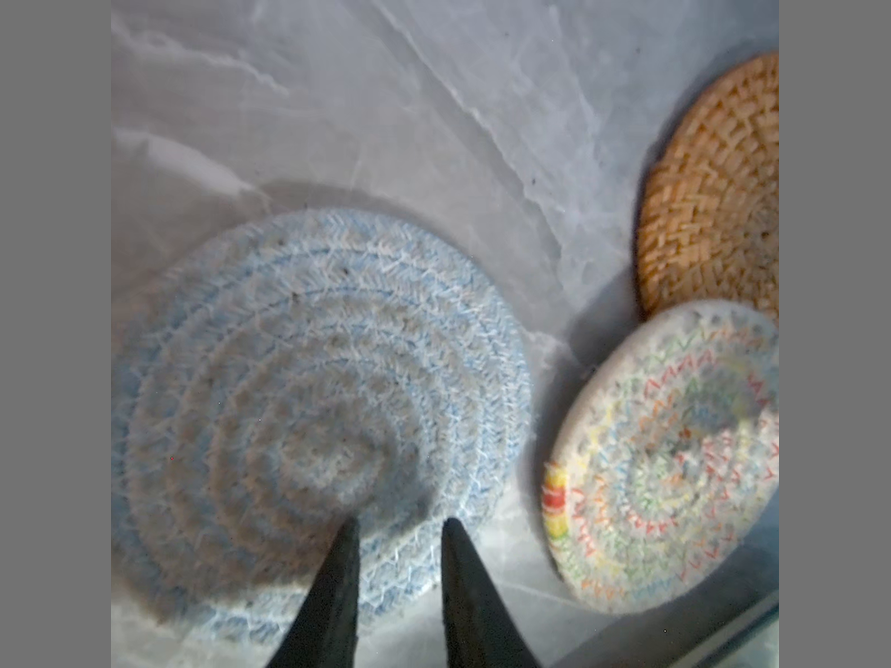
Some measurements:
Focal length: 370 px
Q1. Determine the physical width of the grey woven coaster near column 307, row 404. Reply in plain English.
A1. Width-wise, the grey woven coaster near column 307, row 404 comes in at 10 cm.

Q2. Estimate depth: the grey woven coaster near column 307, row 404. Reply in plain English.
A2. The grey woven coaster near column 307, row 404 is at a depth of 9 cm.

